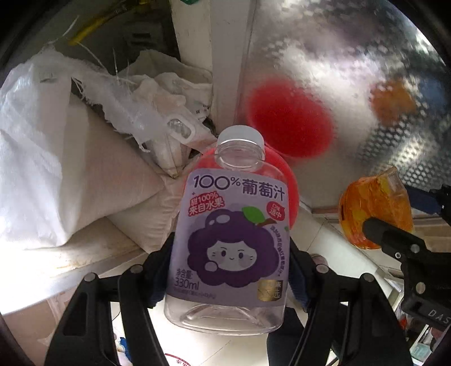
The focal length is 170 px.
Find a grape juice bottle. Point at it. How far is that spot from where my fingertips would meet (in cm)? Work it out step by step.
Where the fingertips would meet: pixel (227, 233), depth: about 13.1 cm
Grape juice bottle: pixel (227, 277), depth: about 6.9 cm
Ahead = object depth - fingertip depth = 6.9 - 13.1 = -6.2 cm
Right of the fingertips: about 0.0 cm
Down from the fingertips: about 0.5 cm
Straight-line distance = sqrt(ahead^2 + right^2 + down^2) = sqrt((-6.2)^2 + 0.0^2 + 0.5^2) = 6.2 cm
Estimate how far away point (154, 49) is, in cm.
19.1
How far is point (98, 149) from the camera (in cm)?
18.3
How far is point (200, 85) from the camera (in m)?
0.227
